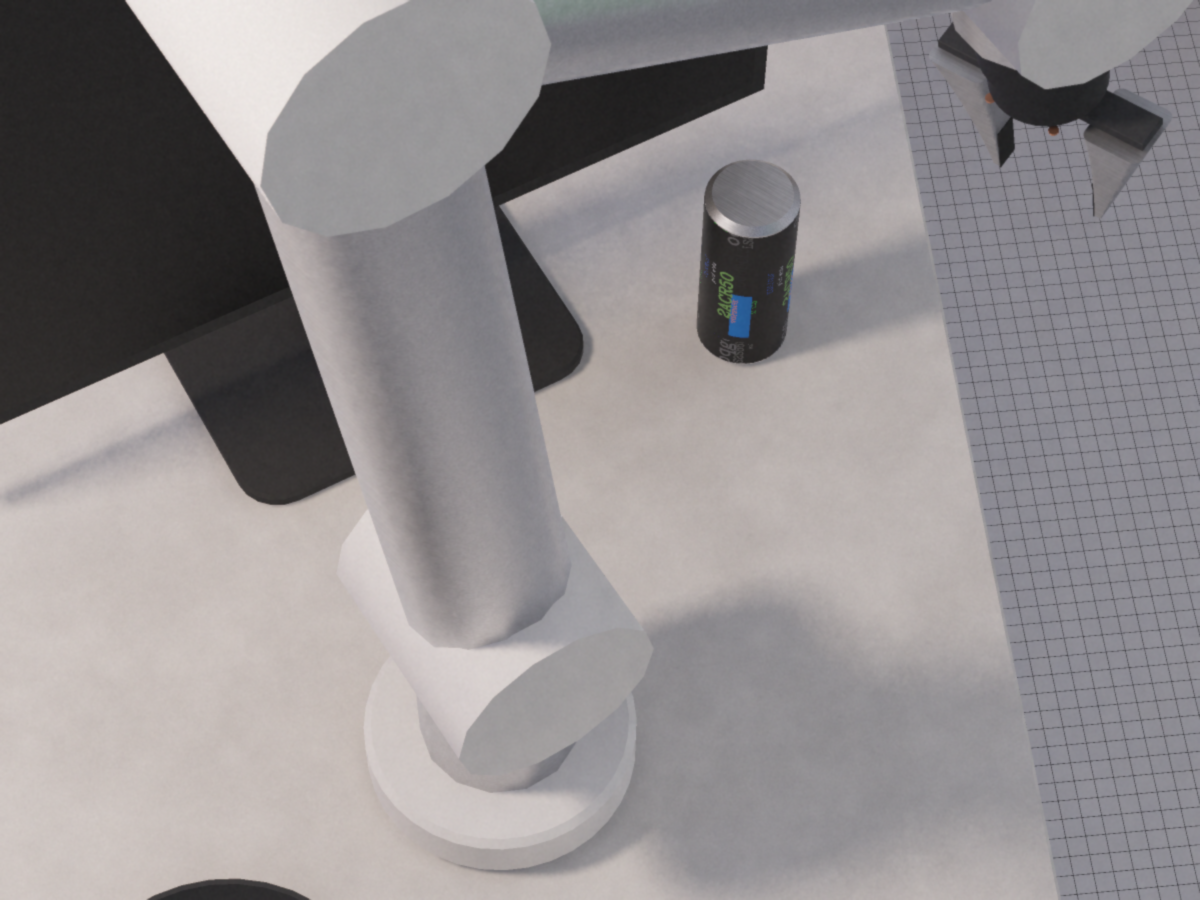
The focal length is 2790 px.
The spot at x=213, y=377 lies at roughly 1.61 m from the camera.
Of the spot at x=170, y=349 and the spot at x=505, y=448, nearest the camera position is the spot at x=505, y=448.
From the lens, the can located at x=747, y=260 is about 1.54 m away.
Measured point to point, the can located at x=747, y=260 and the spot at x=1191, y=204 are 1.23 m apart.
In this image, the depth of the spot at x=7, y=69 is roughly 1.31 m.
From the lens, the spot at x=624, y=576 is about 1.56 m away.
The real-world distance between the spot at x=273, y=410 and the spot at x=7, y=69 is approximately 0.35 m.
